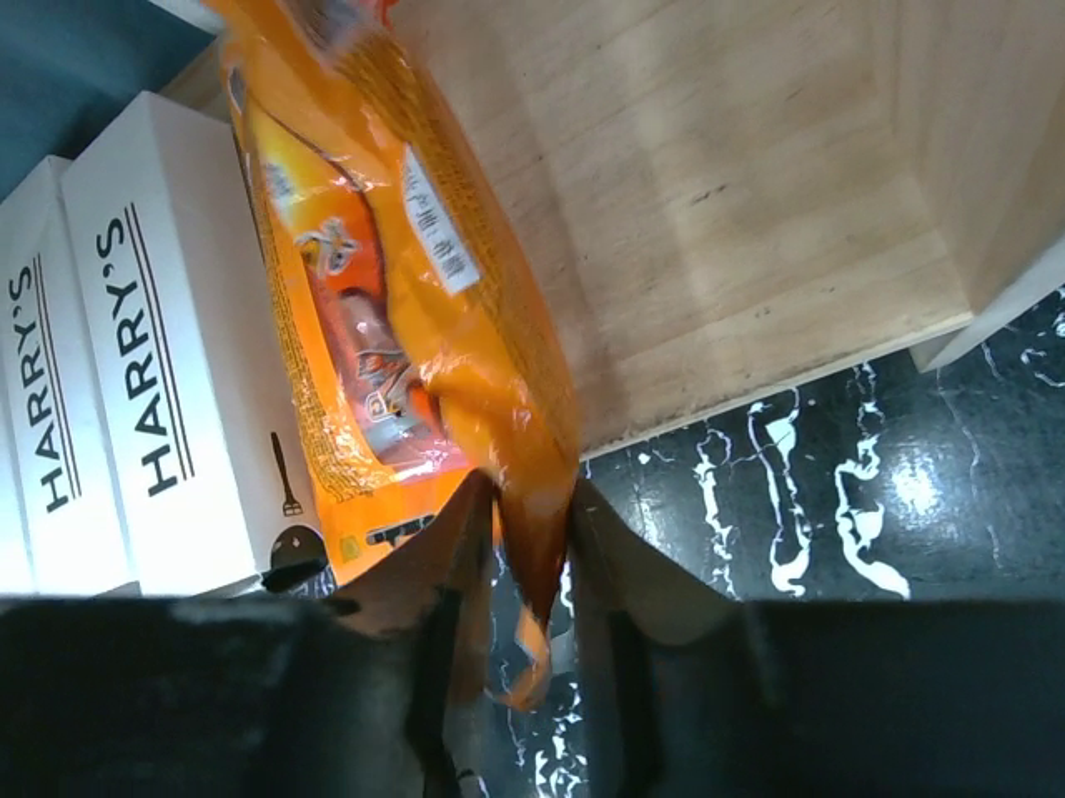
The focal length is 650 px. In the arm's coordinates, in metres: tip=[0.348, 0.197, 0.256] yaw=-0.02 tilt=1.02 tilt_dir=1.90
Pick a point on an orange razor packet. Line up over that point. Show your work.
Orange razor packet: pixel (426, 364)
Going straight down, the gripper lands at: (752, 460)
Offset right in the image: about -0.011 m
Offset up in the image: about 0.028 m
Image right, in the arm's axes = (cos(yaw), sin(yaw)) = (cos(-0.02), sin(-0.02)) = (1.000, -0.020)
Image up, in the arm's axes = (-sin(yaw), cos(yaw)) = (0.020, 1.000)
Move = offset right * image right + offset up * image up = -0.011 * (1.000, -0.020) + 0.028 * (0.020, 1.000) = (-0.010, 0.028) m
Target = tip + move = (0.348, 0.197) + (-0.010, 0.028) = (0.338, 0.225) m
Distance to move = sqrt((-0.010)^2 + 0.028^2) = 0.030 m
Lined up before moving (within 0.02 m)? 0.030 >= 0.02, so no
